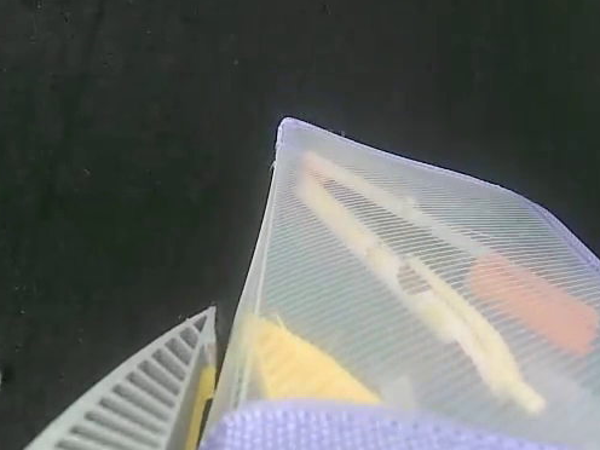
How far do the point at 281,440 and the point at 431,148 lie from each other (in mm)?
246

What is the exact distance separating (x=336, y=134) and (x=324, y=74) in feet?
0.11

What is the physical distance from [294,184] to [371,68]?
0.299 ft

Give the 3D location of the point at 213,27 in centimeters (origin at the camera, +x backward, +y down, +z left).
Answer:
(-29.2, -10.4, 4.5)

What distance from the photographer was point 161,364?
0.11 metres

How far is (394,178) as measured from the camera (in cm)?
28.3

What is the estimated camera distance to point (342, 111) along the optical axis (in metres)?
0.30

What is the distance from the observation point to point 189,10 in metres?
0.29

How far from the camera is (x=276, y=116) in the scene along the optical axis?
11.64 inches

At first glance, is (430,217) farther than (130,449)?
Yes

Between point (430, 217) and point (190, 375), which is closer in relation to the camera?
point (190, 375)

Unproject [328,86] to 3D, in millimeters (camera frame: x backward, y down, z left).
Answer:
(-302, -76, -16)

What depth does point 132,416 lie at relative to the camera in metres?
0.10

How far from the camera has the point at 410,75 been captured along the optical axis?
0.31m

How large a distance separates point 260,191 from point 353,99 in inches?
2.88

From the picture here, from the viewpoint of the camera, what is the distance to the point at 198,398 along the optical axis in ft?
0.38
